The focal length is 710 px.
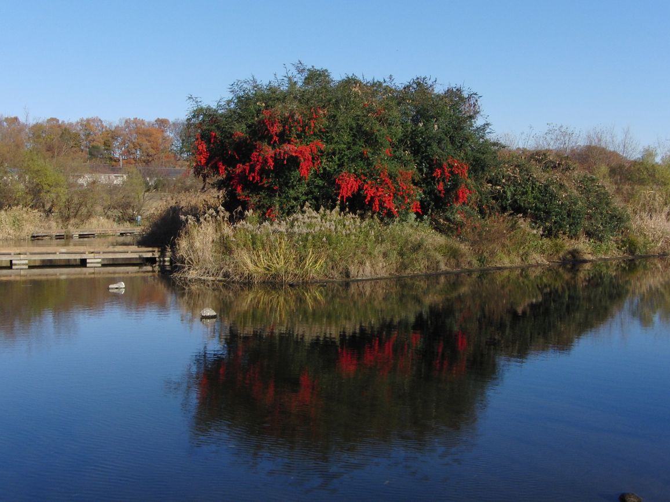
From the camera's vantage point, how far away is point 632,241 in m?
29.7

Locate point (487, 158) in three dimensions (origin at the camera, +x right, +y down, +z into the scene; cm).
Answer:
(498, -300, 2305)

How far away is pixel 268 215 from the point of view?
20.3 meters

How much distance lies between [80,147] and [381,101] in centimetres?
6108

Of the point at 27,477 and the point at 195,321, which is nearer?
the point at 27,477

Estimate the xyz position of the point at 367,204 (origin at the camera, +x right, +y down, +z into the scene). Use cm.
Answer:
(96, -138, 2076)

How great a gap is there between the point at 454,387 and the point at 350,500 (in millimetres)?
3500

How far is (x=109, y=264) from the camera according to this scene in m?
25.6

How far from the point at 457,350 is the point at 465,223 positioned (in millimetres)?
12761

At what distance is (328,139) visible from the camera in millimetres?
20220

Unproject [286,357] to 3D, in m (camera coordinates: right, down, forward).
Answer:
(-0.71, 1.57, 10.42)

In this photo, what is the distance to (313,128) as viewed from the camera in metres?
19.7

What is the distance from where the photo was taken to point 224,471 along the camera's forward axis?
6241mm

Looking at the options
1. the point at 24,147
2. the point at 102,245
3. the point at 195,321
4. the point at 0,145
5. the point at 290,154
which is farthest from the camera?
the point at 24,147

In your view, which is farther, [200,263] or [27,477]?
[200,263]

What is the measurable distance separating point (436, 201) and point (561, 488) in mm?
17567

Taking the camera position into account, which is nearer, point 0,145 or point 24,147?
point 0,145

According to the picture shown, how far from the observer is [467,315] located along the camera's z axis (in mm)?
14256

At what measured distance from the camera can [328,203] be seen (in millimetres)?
21095

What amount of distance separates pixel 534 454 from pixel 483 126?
18.5m

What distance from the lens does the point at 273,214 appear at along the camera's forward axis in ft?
66.2

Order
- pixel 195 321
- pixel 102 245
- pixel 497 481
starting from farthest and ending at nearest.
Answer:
1. pixel 102 245
2. pixel 195 321
3. pixel 497 481

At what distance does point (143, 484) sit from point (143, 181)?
44.4 meters
